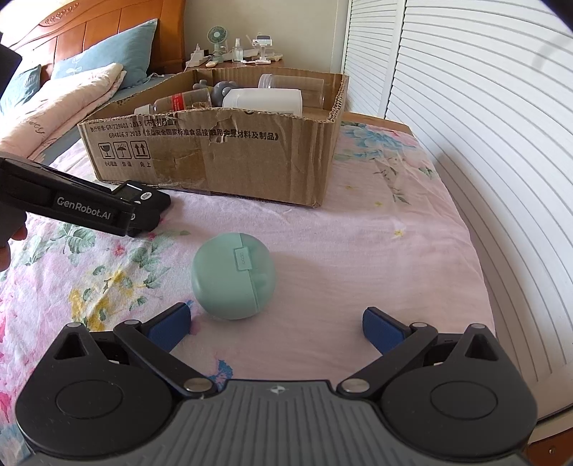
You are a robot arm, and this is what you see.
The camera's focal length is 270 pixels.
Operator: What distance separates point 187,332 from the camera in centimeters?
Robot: Approximately 13.8 cm.
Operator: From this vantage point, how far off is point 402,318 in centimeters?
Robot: Its depth is about 14.9 cm.
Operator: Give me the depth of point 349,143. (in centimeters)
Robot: Its depth is about 31.0 cm.
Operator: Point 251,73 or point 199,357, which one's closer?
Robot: Closer: point 199,357
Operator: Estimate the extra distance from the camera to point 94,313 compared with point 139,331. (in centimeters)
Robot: Looks like 5.8 cm.
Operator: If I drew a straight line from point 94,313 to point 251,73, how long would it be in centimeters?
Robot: approx 38.2 cm
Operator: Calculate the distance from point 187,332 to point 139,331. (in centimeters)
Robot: I'd say 5.3 cm.
